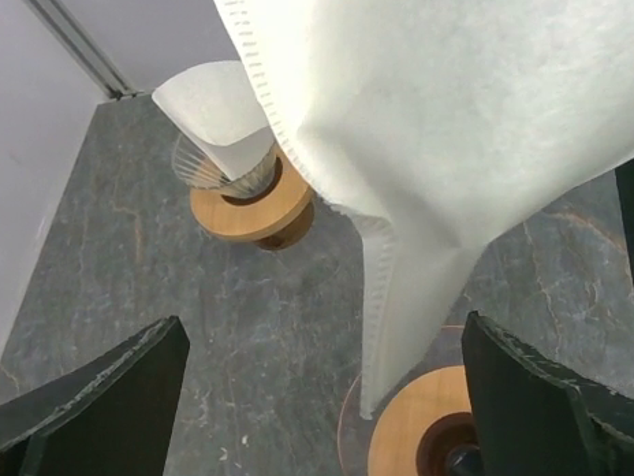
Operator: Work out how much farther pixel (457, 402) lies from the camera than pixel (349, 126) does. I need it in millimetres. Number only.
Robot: 253
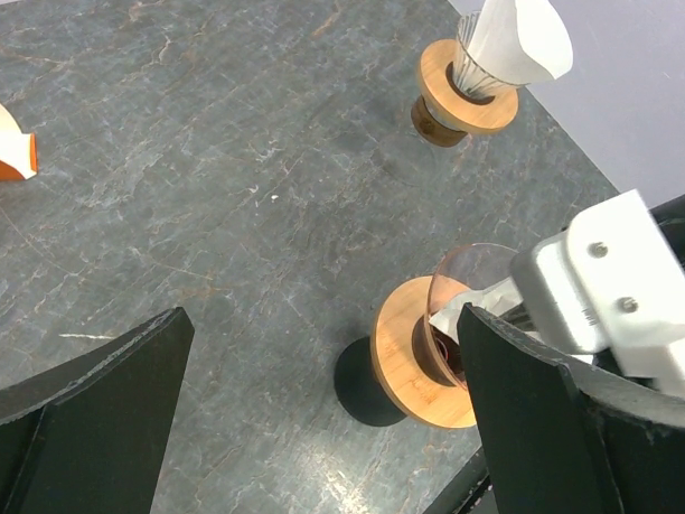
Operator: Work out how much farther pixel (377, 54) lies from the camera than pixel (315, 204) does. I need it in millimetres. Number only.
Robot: 142
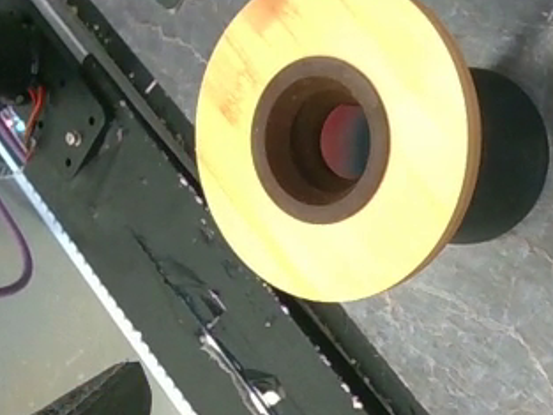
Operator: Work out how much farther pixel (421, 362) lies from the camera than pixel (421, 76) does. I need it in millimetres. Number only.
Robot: 168
